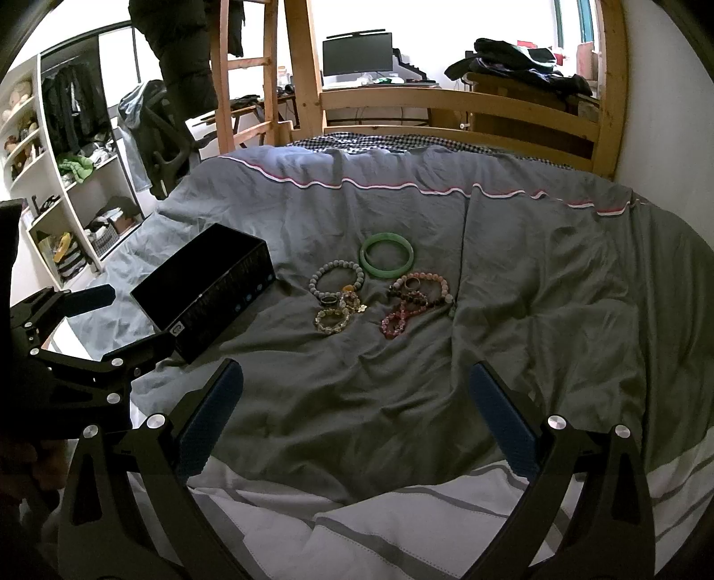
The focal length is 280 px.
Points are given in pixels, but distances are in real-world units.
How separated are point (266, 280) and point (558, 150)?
3.146 feet

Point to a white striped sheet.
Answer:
(401, 526)

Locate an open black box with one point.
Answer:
[207, 287]

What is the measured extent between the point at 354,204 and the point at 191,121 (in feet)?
6.975

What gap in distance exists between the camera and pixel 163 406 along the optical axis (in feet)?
0.697

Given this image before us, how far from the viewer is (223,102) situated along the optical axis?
61.1 cm

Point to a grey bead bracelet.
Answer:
(337,278)

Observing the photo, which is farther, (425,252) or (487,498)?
(425,252)

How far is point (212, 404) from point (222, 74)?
88.3 centimetres

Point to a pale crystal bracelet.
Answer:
(332, 319)

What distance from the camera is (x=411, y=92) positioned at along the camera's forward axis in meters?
0.716

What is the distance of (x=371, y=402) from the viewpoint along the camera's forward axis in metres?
0.233

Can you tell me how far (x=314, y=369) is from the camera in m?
0.251

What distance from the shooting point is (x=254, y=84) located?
5.850 ft

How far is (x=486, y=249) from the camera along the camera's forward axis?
1.144 ft

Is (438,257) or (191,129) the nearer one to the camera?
(438,257)

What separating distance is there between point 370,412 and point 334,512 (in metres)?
0.094

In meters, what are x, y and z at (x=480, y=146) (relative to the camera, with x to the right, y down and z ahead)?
(0.391, -0.451, 0.728)

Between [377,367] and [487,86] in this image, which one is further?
[487,86]

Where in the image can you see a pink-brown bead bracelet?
(422, 290)

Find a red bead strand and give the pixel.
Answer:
[396, 321]

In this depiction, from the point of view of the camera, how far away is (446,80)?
1.466 m

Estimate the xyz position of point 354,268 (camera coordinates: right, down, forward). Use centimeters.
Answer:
(-0.3, -2.7, 36.0)
